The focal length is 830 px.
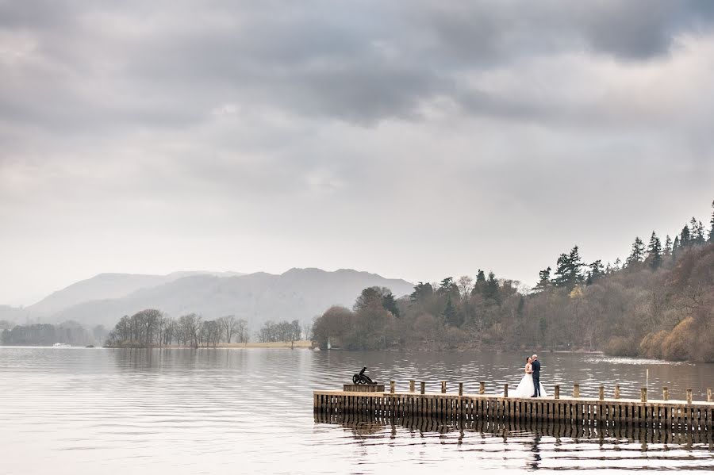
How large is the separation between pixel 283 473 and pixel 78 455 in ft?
40.5

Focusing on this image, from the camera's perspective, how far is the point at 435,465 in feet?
132

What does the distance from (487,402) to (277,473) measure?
22770 mm

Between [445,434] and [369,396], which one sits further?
[369,396]

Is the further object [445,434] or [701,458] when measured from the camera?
[445,434]

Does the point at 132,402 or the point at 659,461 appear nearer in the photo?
the point at 659,461

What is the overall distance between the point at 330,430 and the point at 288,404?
60.7 ft

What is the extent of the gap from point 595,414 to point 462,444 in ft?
39.6

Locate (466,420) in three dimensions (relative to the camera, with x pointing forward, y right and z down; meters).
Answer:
(56.59, 7.47, 12.55)

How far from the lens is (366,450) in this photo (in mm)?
44062

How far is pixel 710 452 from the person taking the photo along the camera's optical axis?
43.9 meters

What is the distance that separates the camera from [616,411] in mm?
53375

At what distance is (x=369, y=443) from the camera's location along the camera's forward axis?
46.6 metres

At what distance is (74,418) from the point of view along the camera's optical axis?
194ft

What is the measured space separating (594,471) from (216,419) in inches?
1120

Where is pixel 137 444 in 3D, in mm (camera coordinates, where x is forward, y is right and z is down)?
(46375, -12306, 11616)

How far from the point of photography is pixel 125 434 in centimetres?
5028

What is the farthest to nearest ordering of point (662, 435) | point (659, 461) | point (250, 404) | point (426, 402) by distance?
point (250, 404) > point (426, 402) > point (662, 435) > point (659, 461)

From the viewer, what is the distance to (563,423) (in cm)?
5394

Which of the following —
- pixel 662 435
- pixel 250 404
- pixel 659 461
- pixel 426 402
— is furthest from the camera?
pixel 250 404

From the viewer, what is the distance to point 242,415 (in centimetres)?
6116

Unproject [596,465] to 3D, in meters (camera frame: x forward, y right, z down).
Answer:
(40.31, 11.70, 11.10)

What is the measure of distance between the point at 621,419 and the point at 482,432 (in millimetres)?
9264
